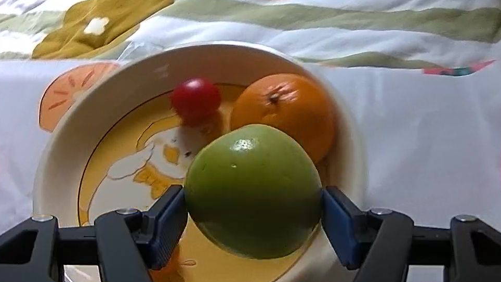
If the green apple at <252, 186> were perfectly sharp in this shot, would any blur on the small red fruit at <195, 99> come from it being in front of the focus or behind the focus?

behind the focus

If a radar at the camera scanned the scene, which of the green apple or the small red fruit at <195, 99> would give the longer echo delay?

the small red fruit

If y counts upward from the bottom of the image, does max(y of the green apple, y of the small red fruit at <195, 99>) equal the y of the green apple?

no

